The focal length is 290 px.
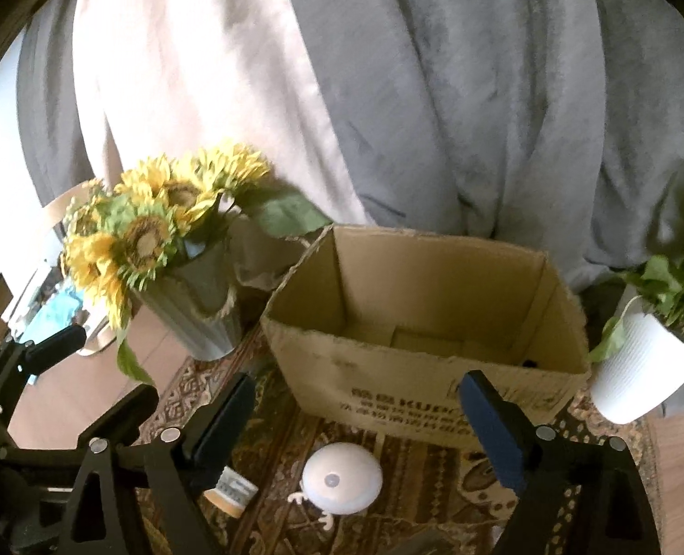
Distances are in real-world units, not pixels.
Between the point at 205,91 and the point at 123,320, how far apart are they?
287 mm

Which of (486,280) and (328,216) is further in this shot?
(328,216)

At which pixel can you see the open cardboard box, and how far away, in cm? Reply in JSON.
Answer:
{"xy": [426, 385], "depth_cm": 16.7}

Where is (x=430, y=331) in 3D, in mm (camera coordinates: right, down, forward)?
(107, 65, 330)

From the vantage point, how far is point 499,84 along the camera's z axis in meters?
0.198

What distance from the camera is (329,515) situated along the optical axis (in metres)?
0.185

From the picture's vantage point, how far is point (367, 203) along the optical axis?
0.405m

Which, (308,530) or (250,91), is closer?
(308,530)

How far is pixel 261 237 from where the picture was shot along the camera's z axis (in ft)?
1.316

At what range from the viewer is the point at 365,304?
34.1 cm

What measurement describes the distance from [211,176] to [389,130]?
0.175 meters

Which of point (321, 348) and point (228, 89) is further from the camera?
point (228, 89)

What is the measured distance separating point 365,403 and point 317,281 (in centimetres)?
12.1

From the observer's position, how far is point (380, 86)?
0.220 m

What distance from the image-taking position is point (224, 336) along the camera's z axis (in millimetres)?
341

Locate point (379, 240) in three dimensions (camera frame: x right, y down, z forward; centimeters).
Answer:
(3.7, -3.6, 28.1)

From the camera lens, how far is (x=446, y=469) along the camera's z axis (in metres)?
0.208

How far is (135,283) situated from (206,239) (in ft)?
0.337
